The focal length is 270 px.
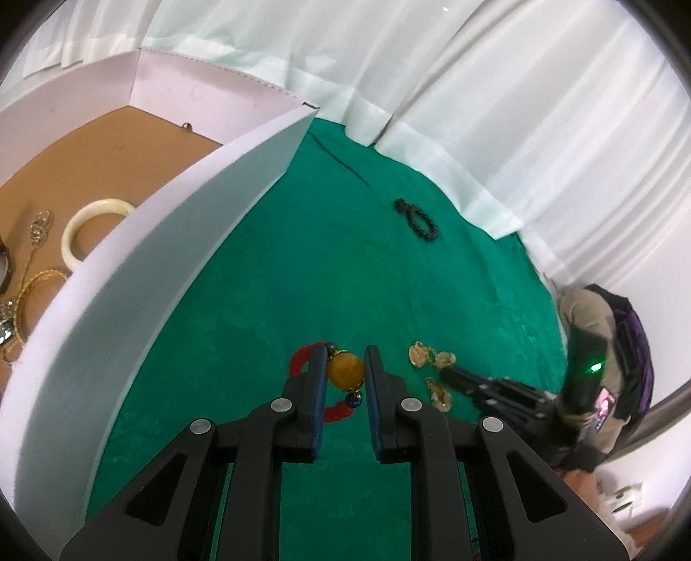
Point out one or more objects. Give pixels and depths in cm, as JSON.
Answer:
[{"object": "white box wall", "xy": [143, 276], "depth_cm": 9.3}]

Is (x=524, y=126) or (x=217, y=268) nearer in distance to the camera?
(x=217, y=268)

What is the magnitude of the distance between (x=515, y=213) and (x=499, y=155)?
17.4 cm

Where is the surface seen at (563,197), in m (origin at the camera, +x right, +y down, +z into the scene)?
(0.679, -0.276, 0.578)

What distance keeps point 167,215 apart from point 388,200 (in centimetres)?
37.1

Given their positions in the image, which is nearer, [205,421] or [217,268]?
[205,421]

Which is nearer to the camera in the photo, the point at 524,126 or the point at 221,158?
the point at 221,158

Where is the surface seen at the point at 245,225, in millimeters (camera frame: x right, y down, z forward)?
(-93, -59, 237)

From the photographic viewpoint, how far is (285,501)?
128mm

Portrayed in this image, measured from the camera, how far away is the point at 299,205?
0.964 ft

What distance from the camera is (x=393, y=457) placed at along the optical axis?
0.062 meters

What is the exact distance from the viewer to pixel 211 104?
0.237 metres

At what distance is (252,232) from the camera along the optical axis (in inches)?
9.32

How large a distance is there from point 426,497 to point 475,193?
62.2 cm

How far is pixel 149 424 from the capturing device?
11.3 cm

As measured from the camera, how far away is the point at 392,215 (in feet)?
1.272

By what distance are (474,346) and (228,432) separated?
33.6cm

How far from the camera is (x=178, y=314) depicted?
0.530 ft
